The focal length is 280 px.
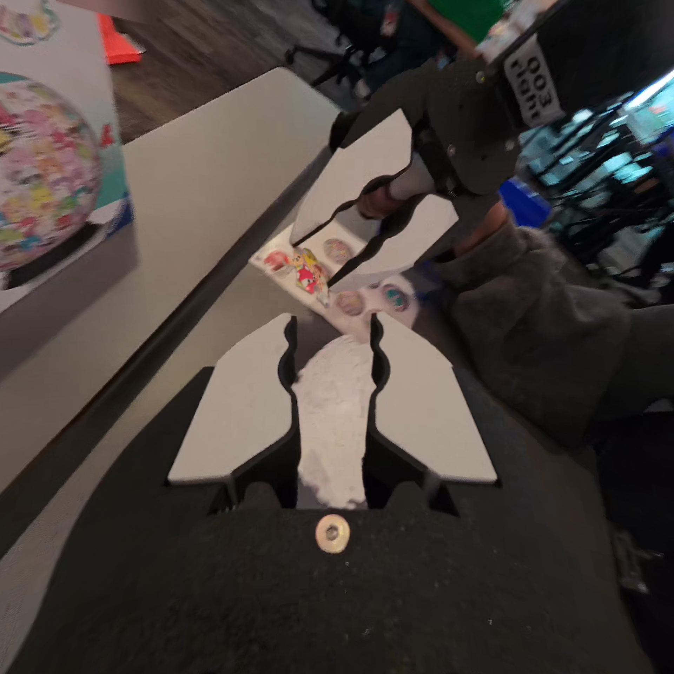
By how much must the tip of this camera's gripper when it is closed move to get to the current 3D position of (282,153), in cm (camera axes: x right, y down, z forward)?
(-8.1, -26.5, 27.9)

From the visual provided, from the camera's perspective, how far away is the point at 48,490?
0.180 metres

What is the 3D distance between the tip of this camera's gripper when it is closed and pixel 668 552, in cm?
50.6

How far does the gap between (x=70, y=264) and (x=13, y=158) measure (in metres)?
0.099

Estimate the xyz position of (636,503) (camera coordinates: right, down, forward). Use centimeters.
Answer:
(39.5, 22.0, 37.3)

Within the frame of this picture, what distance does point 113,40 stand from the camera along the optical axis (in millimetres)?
1221

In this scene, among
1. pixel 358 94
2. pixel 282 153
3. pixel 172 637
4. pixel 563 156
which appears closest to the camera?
pixel 172 637

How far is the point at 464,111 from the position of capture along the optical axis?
160 millimetres

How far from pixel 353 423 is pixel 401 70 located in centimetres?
216.2

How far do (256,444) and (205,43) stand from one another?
93.46 inches

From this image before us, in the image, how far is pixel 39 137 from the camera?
0.167 metres

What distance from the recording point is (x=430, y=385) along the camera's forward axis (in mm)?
85

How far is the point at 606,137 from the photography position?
8.740 ft

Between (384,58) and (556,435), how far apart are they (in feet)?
7.069

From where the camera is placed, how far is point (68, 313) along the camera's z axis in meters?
0.226

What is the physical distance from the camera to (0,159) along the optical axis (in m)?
0.156

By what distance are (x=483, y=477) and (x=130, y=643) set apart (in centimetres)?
6.5

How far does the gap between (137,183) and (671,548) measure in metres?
0.730

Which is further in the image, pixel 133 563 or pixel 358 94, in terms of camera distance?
pixel 358 94

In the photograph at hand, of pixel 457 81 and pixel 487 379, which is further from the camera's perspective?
pixel 487 379

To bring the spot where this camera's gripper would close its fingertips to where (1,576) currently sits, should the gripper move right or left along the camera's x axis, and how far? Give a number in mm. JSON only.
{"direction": "left", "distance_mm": 187}

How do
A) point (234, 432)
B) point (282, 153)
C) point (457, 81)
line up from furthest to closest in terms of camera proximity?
1. point (282, 153)
2. point (457, 81)
3. point (234, 432)

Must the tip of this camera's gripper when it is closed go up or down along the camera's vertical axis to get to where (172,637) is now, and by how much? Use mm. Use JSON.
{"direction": "down", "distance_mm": 51}

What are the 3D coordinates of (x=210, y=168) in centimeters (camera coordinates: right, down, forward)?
(-15.8, -21.0, 35.2)

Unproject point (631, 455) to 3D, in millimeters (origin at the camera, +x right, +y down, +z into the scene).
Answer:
(407, 163, 390)

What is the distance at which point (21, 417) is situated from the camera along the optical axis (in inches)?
7.45

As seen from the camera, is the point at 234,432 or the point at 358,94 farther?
the point at 358,94
